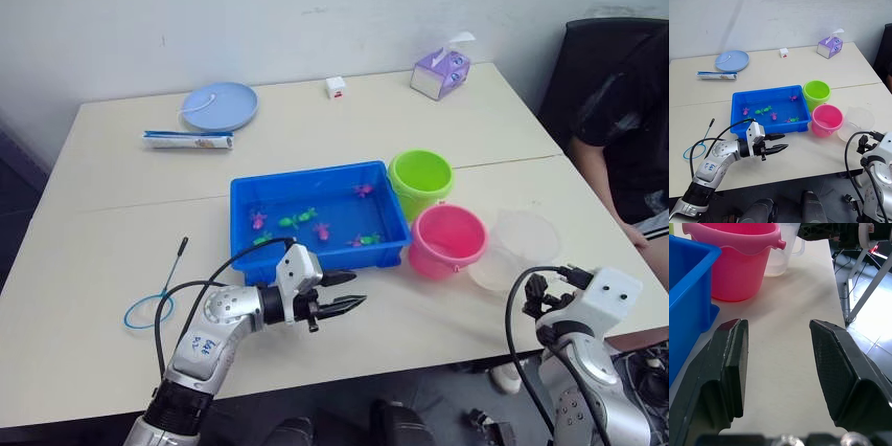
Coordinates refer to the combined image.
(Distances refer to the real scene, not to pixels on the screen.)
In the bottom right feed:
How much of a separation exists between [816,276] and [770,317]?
0.581 ft

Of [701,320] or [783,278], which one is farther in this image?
[783,278]

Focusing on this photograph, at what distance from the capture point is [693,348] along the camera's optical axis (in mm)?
181

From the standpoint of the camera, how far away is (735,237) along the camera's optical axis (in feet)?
0.608

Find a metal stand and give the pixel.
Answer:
(875,279)

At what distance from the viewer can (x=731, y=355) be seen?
61mm

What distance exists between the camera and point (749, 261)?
0.212 m

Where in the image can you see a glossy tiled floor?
(886, 315)

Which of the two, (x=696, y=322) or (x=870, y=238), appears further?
(x=870, y=238)

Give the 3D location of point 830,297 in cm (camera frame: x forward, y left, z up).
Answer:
(32.6, -8.7, 6.7)

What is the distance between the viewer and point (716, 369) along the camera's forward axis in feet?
0.183

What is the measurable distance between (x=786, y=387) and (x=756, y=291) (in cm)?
15.0

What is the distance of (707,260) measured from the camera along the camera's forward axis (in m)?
0.149

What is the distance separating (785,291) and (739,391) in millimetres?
261

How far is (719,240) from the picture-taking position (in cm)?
18.4

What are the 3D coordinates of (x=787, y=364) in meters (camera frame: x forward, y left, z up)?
(0.198, -0.007, -0.032)

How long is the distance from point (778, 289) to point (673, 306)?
0.695ft

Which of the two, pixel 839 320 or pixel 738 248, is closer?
pixel 738 248

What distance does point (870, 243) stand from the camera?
10.97 inches
